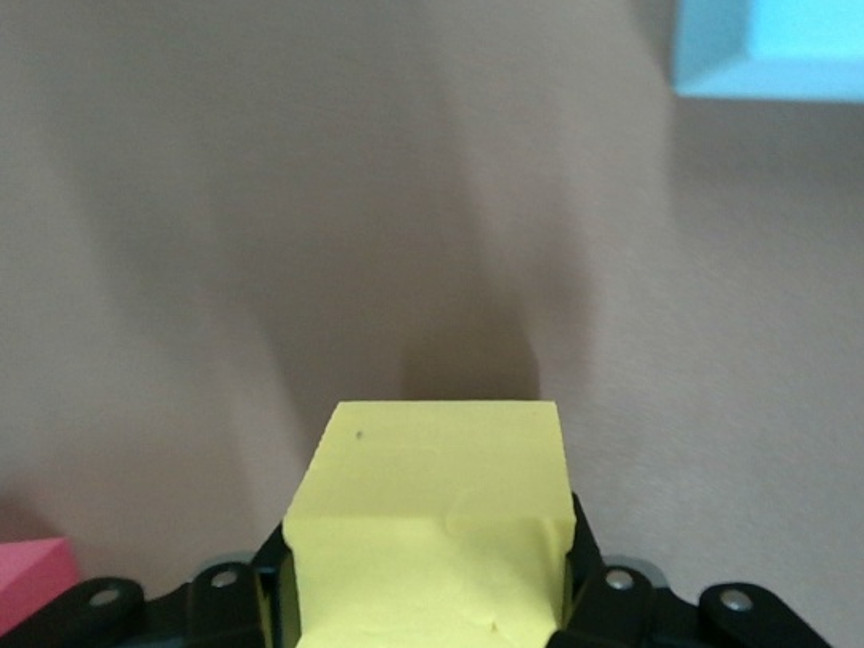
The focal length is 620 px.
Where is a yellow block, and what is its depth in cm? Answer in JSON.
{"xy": [432, 522], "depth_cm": 12.2}
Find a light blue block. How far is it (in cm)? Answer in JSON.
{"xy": [797, 8], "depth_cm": 10.8}
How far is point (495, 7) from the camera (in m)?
0.17
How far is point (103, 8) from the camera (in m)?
0.17
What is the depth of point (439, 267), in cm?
18.2
